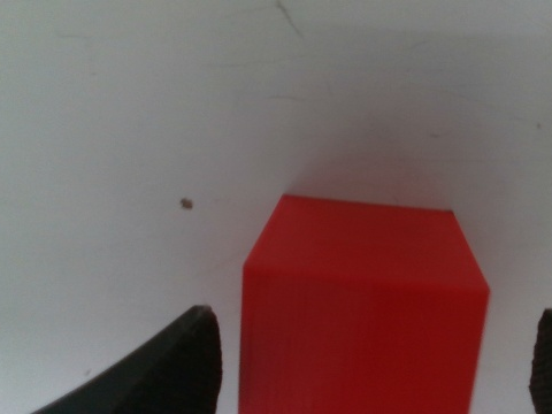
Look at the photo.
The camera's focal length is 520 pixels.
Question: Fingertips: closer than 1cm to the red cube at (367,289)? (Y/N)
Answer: N

